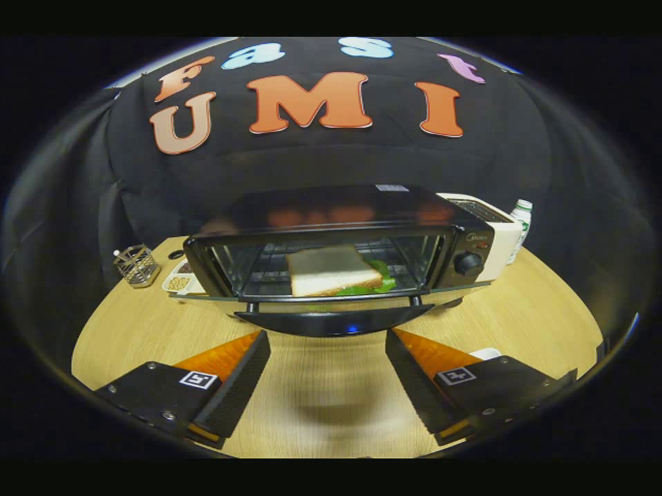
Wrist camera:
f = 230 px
**In the actual world, point 449,312 is how far from point 338,379 in centimeters? Answer in JSON.**
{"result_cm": 22.0}

**Depth of point 312,113 from the viewer in centimeters? Answer in JSON.**
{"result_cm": 54.8}

**Distance of point 500,217 from the lens in centimeters? Answer in JSON.**
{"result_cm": 34.1}

